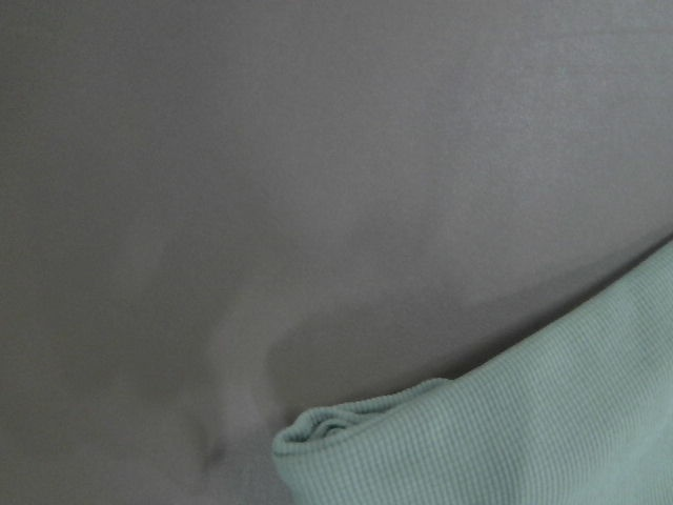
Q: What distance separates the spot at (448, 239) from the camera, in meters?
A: 0.179
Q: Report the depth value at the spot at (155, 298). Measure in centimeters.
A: 15.8
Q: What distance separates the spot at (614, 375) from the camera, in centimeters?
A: 19.0
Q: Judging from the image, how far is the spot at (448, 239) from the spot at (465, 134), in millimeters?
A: 40
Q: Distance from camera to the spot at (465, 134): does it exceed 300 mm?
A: No
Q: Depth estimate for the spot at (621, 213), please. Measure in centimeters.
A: 19.5
